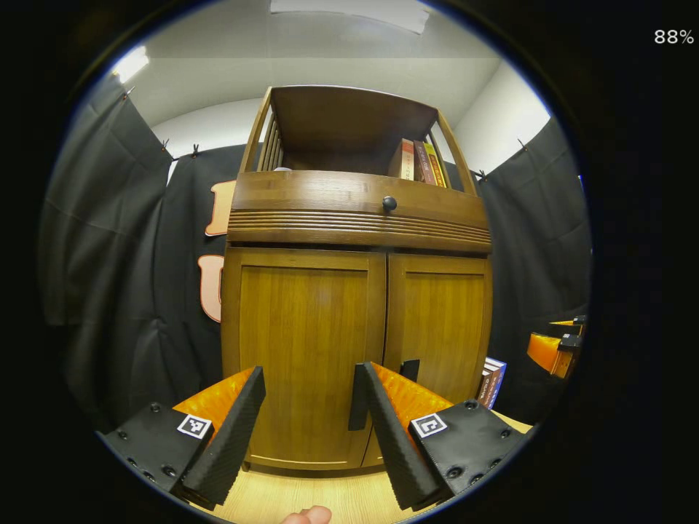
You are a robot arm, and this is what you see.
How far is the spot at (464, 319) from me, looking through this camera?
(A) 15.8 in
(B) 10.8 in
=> (A) 15.8 in
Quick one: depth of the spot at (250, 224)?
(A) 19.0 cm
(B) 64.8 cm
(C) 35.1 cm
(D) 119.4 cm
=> (C) 35.1 cm
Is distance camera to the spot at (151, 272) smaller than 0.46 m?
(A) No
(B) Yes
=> (A) No
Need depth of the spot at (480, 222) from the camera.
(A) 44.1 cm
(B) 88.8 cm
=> (A) 44.1 cm
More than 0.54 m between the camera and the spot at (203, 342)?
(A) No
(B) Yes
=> (B) Yes
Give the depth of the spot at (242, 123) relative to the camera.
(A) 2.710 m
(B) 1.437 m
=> (B) 1.437 m
